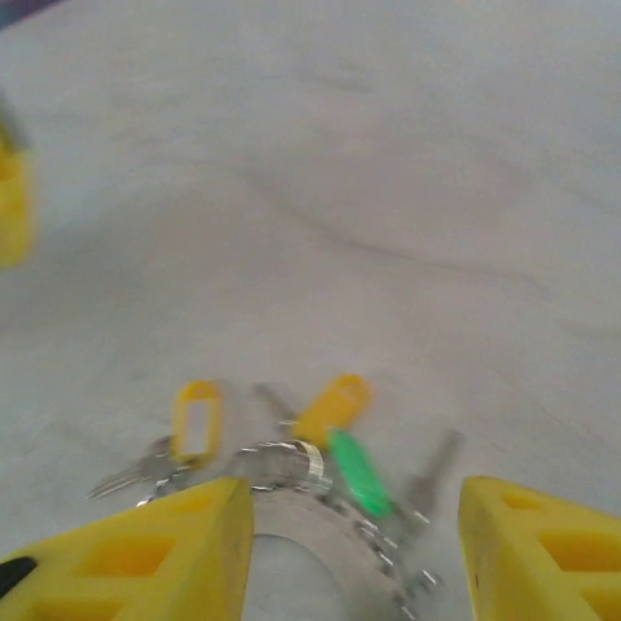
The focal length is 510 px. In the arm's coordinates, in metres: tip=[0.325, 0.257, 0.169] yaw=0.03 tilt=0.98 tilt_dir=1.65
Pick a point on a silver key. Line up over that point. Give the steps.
Silver key: pixel (155, 466)
Going straight down, the gripper lands at: (384, 563)
Error right in the picture ≈ -0.118 m
Error up in the picture ≈ 0.048 m
Picture right, in the arm's axes = (cos(yaw), sin(yaw)) = (cos(0.03), sin(0.03)) = (1.000, 0.030)
Picture up, in the arm's axes = (-sin(yaw), cos(yaw)) = (-0.030, 1.000)
Move = error right · picture right + error up · picture up = -0.118 · (1.000, 0.030) + 0.048 · (-0.030, 1.000) = (-0.119, 0.044) m
New position = tip + move = (0.325, 0.257) + (-0.119, 0.044) = (0.206, 0.301) m
Length of the move = √((-0.119)² + 0.044²) = 0.127 m
Already lined up (within 0.02 m)? 0.127 ≥ 0.02, so no
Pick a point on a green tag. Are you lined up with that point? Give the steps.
Green tag: pixel (357, 471)
Going straight down, the gripper lands at: (384, 563)
Error right in the picture ≈ -0.011 m
Error up in the picture ≈ 0.039 m
Picture right, in the arm's axes = (cos(yaw), sin(yaw)) = (cos(0.03), sin(0.03)) = (1.000, 0.030)
Picture up, in the arm's axes = (-sin(yaw), cos(yaw)) = (-0.030, 1.000)
Move = error right · picture right + error up · picture up = -0.011 · (1.000, 0.030) + 0.039 · (-0.030, 1.000) = (-0.012, 0.039) m
New position = tip + move = (0.325, 0.257) + (-0.012, 0.039) = (0.313, 0.296) m
Length of the move = √((-0.012)² + 0.039²) = 0.041 m
Lined up (within 0.02 m)? 0.041 ≥ 0.02, so no
